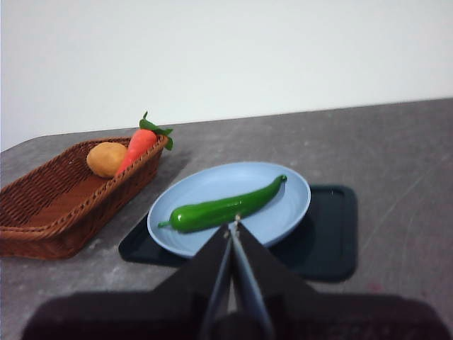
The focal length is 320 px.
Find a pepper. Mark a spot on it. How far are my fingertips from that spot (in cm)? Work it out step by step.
Where the fingertips would meet: at (234, 245), depth ≈ 12.3 cm
Pepper: at (223, 207), depth ≈ 37.5 cm
Ahead = object depth - fingertip depth = 37.5 - 12.3 = 25.2 cm
Right of the fingertips ≈ -1.1 cm
Down from the fingertips ≈ 1.5 cm
Distance = √(ahead² + right² + down²) = √(25.2² + (-1.1)² + 1.5²) = 25.3 cm
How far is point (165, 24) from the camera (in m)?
0.719
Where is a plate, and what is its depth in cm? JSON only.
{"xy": [213, 187], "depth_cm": 45.6}
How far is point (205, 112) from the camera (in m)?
0.795
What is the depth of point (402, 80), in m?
0.651
